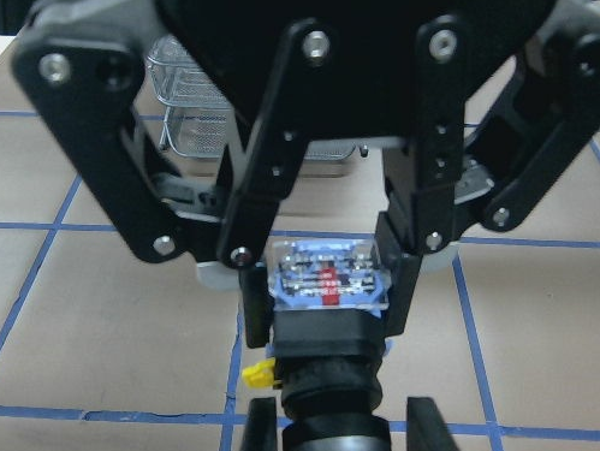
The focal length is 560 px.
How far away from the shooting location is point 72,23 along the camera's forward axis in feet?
0.352

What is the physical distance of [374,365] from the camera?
0.169m

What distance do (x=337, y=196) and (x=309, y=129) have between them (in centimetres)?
60.7

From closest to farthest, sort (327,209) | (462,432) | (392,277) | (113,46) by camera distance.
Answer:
1. (113,46)
2. (392,277)
3. (462,432)
4. (327,209)

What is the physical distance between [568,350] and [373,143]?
0.527 meters

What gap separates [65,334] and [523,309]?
19.05 inches

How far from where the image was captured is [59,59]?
0.344ft

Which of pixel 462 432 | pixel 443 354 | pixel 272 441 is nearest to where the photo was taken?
pixel 272 441

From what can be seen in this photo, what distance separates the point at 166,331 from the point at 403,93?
498 mm

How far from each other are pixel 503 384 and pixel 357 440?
0.443 metres

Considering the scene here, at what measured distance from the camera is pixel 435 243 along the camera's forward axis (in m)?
0.151

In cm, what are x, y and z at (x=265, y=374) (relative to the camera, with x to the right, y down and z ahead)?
(-1.1, 4.6, 17.0)

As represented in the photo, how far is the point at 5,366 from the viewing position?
540 mm

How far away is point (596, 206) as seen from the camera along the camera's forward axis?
0.724m

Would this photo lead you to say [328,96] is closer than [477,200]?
Yes

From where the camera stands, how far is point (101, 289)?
60.9 centimetres

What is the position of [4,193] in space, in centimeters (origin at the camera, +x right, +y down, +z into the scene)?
(-38.1, -4.2, 71.5)

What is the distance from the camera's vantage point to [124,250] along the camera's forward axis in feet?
2.133

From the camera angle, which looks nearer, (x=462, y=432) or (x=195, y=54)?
(x=195, y=54)

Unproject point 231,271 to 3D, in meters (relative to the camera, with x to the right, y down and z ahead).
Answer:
(-0.019, 0.012, 0.152)

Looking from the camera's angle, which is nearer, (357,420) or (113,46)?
(113,46)

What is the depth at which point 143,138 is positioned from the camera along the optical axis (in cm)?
13.2

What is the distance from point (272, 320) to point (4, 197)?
2.160ft
